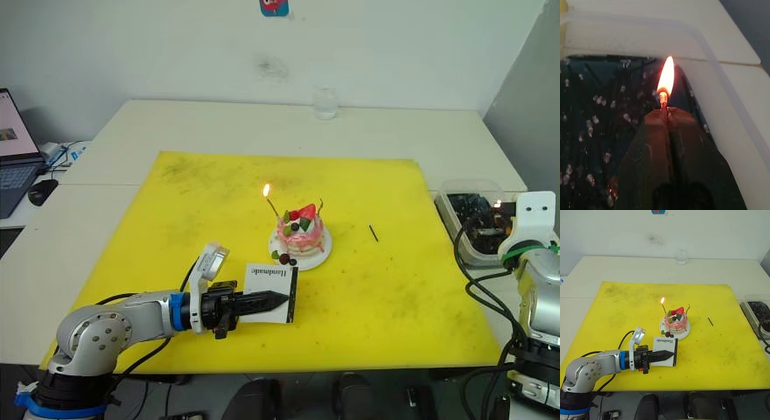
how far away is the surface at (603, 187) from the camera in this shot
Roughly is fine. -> 6 inches
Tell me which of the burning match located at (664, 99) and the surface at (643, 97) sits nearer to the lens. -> the burning match located at (664, 99)
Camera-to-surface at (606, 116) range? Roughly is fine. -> 7 inches
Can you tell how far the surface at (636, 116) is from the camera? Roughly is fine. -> 7 inches
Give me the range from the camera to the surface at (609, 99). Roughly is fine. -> 7 inches
